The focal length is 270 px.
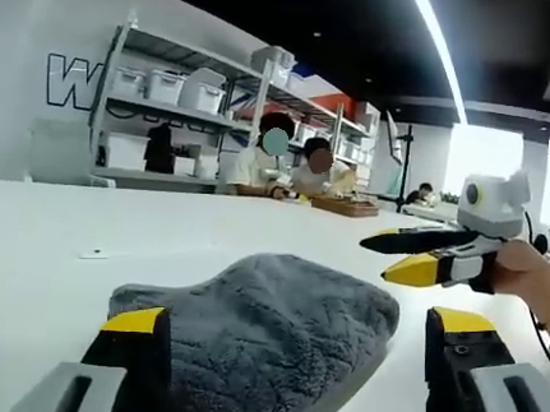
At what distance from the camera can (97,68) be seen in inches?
73.00

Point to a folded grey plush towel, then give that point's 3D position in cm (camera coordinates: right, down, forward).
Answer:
[253,334], at (-1.6, 8.7, 16.9)

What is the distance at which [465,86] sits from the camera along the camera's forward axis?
327.4cm

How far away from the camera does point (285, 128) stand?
1.719 metres

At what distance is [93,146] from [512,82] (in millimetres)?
5100

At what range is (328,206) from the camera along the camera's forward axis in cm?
131.9

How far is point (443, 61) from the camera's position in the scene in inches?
93.79

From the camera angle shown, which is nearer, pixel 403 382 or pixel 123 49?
pixel 403 382

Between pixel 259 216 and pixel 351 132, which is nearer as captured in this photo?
pixel 259 216

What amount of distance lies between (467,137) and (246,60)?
15.764 ft

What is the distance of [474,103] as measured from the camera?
3699mm

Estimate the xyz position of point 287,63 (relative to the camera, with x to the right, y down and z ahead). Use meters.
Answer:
(0.122, -1.599, 2.730)

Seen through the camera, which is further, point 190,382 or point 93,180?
point 93,180

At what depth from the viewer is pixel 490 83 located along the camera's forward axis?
2858 mm

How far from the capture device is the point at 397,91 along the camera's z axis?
168.78 inches

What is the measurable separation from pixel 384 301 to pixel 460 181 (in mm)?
5884

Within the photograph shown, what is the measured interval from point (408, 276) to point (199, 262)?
315mm

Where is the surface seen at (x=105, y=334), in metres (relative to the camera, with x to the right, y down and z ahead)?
(-0.062, 0.047, 0.075)
